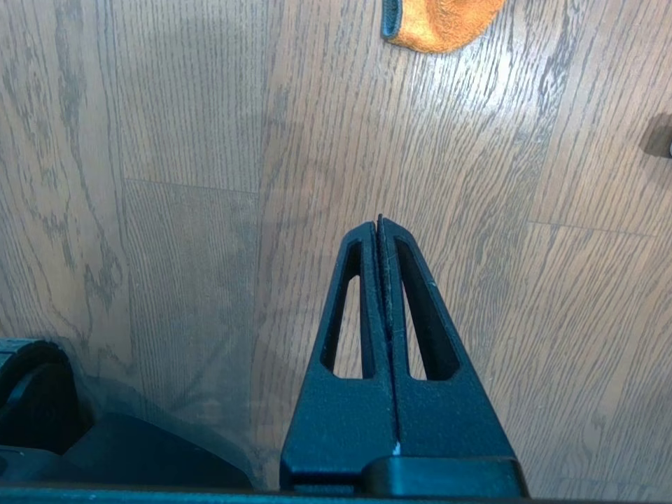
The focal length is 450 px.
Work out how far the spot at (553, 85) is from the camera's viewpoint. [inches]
I'd estimate 15.2 in.
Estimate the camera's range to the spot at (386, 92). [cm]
The depth is 38.7 cm.
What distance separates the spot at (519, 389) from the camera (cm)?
About 50.5 cm from the camera.
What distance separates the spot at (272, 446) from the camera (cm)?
53.5 cm or so.
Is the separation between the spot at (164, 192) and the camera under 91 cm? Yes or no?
yes
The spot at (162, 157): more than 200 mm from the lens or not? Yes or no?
yes
